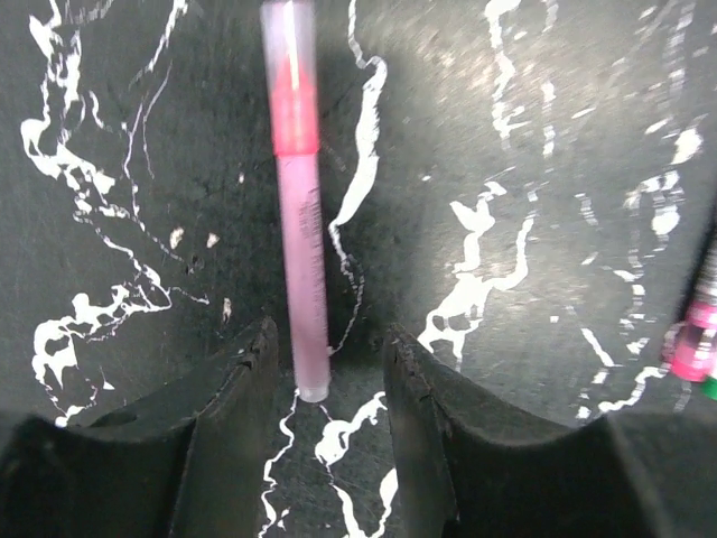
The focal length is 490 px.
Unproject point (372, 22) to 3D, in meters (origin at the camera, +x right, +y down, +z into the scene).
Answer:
(0.004, -0.067, 0.132)

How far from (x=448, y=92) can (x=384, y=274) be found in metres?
0.06

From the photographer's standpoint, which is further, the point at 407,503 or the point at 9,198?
the point at 9,198

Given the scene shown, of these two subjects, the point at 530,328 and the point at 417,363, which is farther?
the point at 530,328

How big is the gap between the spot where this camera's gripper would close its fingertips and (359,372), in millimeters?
27

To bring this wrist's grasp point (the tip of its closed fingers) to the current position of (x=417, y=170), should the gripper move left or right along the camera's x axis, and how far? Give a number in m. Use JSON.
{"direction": "right", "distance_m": 0.027}

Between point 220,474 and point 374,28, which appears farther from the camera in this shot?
point 374,28

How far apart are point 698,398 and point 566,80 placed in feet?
0.38

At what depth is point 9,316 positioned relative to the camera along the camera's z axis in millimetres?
163

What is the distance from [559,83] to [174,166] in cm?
11.4

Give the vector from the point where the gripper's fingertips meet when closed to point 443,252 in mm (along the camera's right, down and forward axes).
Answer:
(36, -24, 4)

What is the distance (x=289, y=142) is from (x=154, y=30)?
51 millimetres

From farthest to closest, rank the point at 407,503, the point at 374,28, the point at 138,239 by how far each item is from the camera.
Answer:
the point at 138,239 > the point at 374,28 > the point at 407,503

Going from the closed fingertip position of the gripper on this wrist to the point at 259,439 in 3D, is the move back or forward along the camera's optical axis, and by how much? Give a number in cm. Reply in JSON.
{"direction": "back", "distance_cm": 3.9}

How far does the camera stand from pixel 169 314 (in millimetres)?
161

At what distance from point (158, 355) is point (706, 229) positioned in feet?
0.59

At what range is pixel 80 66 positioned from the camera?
5.36 inches

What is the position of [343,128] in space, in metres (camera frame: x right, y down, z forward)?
(-0.005, -0.041, 0.141)

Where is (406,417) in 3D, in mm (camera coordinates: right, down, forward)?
(9, 29, 96)

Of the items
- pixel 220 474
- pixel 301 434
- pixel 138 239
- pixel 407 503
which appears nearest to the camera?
pixel 220 474

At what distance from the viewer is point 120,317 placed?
0.16 meters

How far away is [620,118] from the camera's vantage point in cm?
13.9

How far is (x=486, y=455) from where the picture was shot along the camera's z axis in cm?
4.7

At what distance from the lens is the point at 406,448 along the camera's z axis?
0.10m

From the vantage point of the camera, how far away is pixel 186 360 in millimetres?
167

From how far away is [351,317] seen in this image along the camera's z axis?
0.16 metres

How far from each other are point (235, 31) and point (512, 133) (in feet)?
0.27
